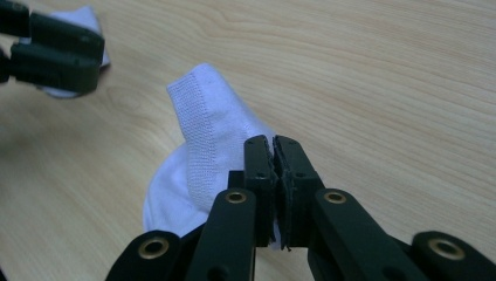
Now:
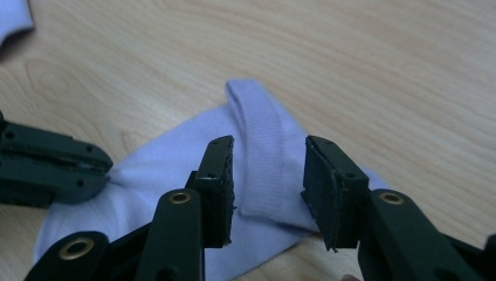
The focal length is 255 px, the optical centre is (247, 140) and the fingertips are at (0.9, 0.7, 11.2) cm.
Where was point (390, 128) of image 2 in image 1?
[404, 108]
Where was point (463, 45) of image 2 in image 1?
[466, 33]
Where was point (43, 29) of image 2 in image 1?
[116, 64]
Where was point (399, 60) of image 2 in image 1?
[407, 52]
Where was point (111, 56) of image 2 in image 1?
[169, 77]
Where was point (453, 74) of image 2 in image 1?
[458, 59]
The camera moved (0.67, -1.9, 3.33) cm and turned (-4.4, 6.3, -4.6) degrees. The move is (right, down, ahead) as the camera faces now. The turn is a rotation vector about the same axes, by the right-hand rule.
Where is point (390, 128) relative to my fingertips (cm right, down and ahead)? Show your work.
In image 1: (404, 108)
Lens distortion: small
With the camera's turn undone = (404, 108) rotated by (4.4, -6.3, 4.6) degrees = (372, 101)
Shift in y = 101 - 128 = -27 px
Pixels from centre = 101 - 140 = -39 px
Depth = (focal length · move down - pixels from centre · move ahead) / shift = (255 · (-1.9) - (-39) · 3.33) / (-27) = (-484.5 - (-129.87)) / (-27) = -354.63 / (-27) = 13.1 cm
Right of the camera = (x - centre x) · depth / focal length = (390 - 247) · 13.1 / 255 = 7.3 cm
Down from the camera = (y - centre y) · depth / focal length = (128 - 140) · 13.1 / 255 = -0.6 cm
From the fingertips = (right, down, depth) - fingertips = (7.3, -0.6, 13.1) - (0.9, 0.7, 11.2) = (6.4, -1.3, 1.9) cm
Between the fingers? no
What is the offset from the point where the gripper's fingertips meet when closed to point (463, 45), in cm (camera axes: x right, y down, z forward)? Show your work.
In image 1: (466, 33)
Lens distortion: small
With the camera's turn undone = (466, 33) rotated by (4.4, -6.3, 4.6) degrees = (435, 36)
Shift in x = 435 - 463 = -28 px
Pixels from centre = 435 - 247 = 188 px
Depth = (focal length · move right - pixels from centre · move ahead) / shift = (255 · 0.67 - 188 · 3.33) / (-28) = (170.85 - 626.04) / (-28) = -455.19 / (-28) = 16.3 cm
Right of the camera ≈ 14.0 cm
Down from the camera ≈ -6.1 cm
From the fingertips = (right, down, depth) - fingertips = (14.0, -6.1, 16.3) - (0.9, 0.7, 11.2) = (13.1, -6.8, 5.1) cm
Between the fingers? no
